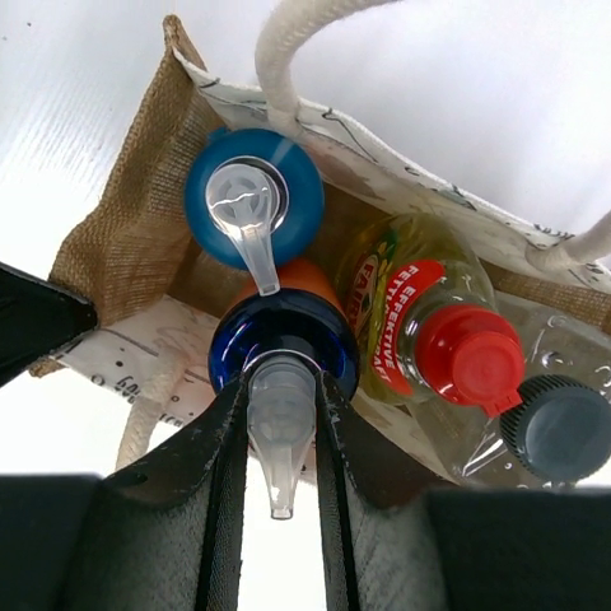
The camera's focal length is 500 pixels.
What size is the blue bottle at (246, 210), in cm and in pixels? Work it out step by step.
Actual size ≈ 5.3 cm
Opposite edges: (214, 258), (292, 142)
Size in the image = sqrt((292 - 214)^2 + (258 - 142)^2) = 140 px
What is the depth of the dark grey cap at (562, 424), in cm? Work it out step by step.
Actual size ≈ 3.4 cm
Opposite edges: (532, 471), (587, 387)
Size in the image = sqrt((587 - 532)^2 + (471 - 387)^2) = 100 px
Depth = focal length * actual size / size in the image = 500 * 3.4 / 100 = 17.0 cm
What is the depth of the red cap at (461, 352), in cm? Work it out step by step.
Actual size ≈ 3.1 cm
Opposite edges: (419, 336), (522, 375)
Size in the image = sqrt((522 - 419)^2 + (375 - 336)^2) = 110 px
Depth = focal length * actual size / size in the image = 500 * 3.1 / 110 = 14.1 cm
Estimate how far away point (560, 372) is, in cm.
17.6
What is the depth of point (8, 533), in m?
0.037
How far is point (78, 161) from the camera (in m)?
0.321
